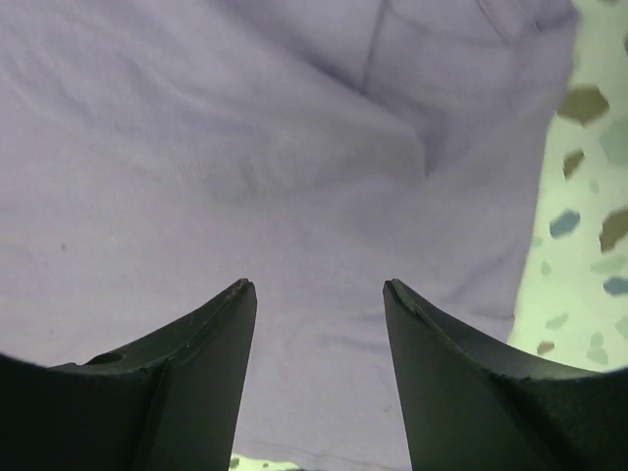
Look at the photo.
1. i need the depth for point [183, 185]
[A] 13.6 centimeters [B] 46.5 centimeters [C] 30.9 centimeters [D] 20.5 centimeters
D
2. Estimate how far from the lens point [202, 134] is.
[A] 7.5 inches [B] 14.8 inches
A
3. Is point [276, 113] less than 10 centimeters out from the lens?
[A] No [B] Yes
A
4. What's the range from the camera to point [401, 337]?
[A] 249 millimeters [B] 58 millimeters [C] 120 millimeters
C
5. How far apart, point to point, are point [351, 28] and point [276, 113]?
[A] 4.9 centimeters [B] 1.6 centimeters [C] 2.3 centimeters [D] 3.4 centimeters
A
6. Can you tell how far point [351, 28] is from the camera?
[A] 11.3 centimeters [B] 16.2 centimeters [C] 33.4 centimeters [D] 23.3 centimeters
B
